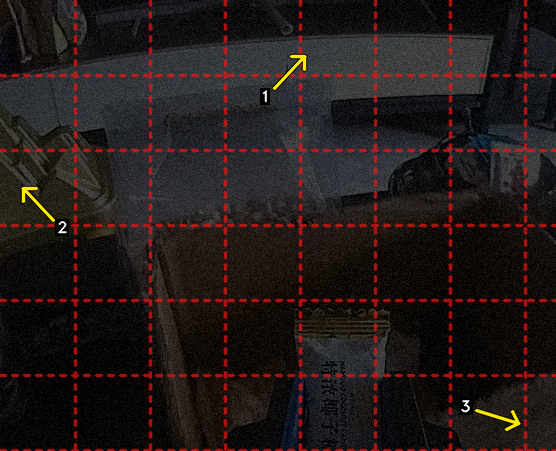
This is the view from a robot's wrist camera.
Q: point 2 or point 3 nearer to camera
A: point 3
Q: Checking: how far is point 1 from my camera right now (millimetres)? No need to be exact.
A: 1320 millimetres
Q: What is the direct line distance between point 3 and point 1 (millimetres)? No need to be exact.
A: 1244 millimetres
